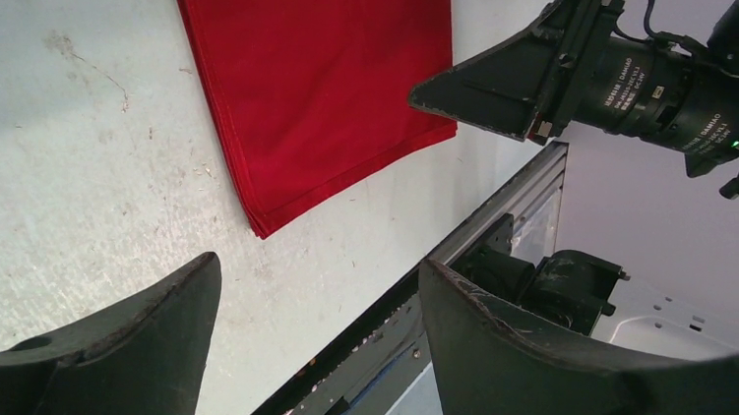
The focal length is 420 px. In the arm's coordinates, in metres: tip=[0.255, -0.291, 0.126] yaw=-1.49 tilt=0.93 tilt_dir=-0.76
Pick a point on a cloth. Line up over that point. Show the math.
Cloth: at (314, 49)
Going straight down, the gripper lands at: (167, 203)
Error right in the picture ≈ 0.105 m
Error up in the picture ≈ 0.082 m
Picture right, in the arm's axes = (cos(yaw), sin(yaw)) = (cos(-1.49), sin(-1.49)) = (0.081, -0.997)
Picture up, in the arm's axes = (-sin(yaw), cos(yaw)) = (0.997, 0.081)
Move = error right * picture right + error up * picture up = 0.105 * (0.081, -0.997) + 0.082 * (0.997, 0.081) = (0.090, -0.098) m
Target = tip + move = (0.255, -0.291) + (0.090, -0.098) = (0.345, -0.389) m
Distance to move = sqrt(0.090^2 + (-0.098)^2) = 0.133 m
Lined up to begin with (within 0.02 m)? 0.133 >= 0.02, so no
